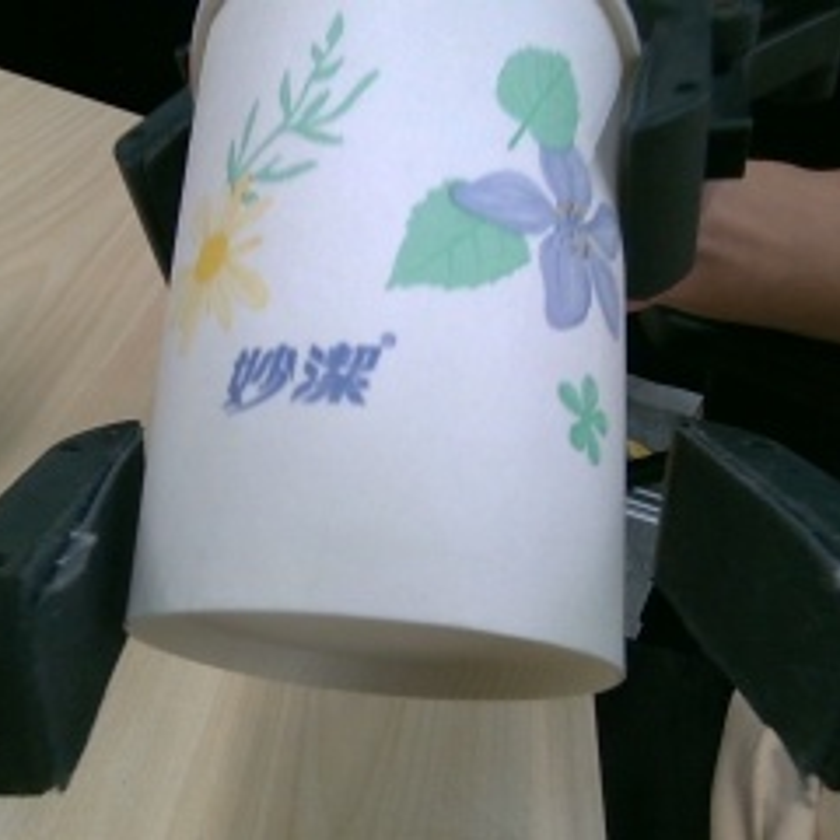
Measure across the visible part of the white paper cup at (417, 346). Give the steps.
True size: about 4.6 cm
Opposite edges: (167, 342), (622, 350)
Apparent size = sqrt((622 - 167)^2 + (350 - 342)^2) = 455 px
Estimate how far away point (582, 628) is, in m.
0.068
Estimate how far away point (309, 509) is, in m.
0.064
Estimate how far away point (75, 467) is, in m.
0.081
